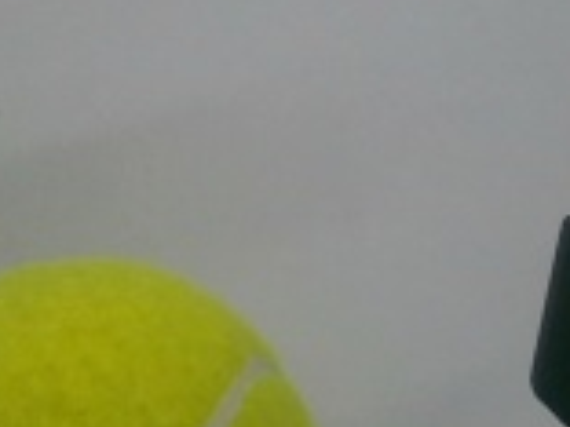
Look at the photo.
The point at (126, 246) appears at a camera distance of 0.17m.
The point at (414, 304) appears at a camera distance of 0.19m.
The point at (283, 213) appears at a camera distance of 0.18m.
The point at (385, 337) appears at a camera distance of 0.18m.
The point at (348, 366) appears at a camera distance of 0.18m.
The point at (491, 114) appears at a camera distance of 0.22m.
